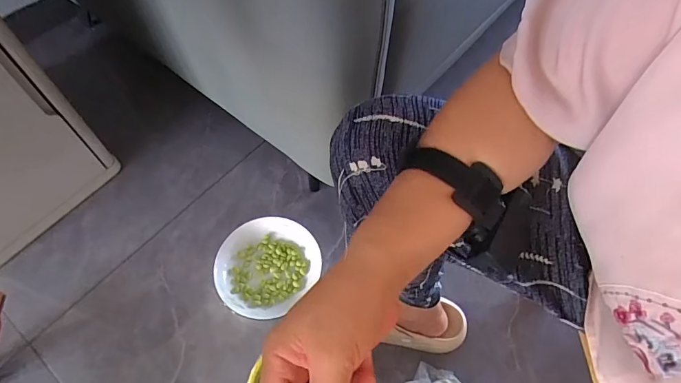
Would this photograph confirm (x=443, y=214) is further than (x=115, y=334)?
No

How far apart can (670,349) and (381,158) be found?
0.229 metres

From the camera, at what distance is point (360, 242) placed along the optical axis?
25.9 centimetres

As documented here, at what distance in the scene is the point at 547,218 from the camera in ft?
1.186

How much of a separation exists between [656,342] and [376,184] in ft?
0.715

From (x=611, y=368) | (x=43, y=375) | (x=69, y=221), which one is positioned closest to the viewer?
(x=611, y=368)

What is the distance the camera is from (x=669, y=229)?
0.240 meters

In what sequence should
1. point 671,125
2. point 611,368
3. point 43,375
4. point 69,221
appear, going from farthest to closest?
point 69,221 > point 43,375 > point 611,368 > point 671,125

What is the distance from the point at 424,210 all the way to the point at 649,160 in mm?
132

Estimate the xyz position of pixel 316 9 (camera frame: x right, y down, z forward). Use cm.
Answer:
(-2.5, -18.4, 41.1)

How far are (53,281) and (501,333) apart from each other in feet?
2.705

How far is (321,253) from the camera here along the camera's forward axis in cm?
75.0

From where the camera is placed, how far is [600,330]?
1.139 ft

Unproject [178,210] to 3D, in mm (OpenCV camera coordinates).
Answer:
(-322, 38, 807)

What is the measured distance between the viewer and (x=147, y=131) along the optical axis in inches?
35.38

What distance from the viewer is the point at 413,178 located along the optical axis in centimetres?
28.9

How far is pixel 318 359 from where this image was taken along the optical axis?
0.219 m

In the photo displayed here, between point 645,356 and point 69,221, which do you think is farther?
point 69,221

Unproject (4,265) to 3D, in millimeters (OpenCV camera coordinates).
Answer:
(-616, 135, 743)

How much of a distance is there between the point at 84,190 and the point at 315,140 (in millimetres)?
507

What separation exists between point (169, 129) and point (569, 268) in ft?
2.647

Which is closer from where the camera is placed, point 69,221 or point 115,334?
point 115,334

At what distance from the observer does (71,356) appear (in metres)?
0.656
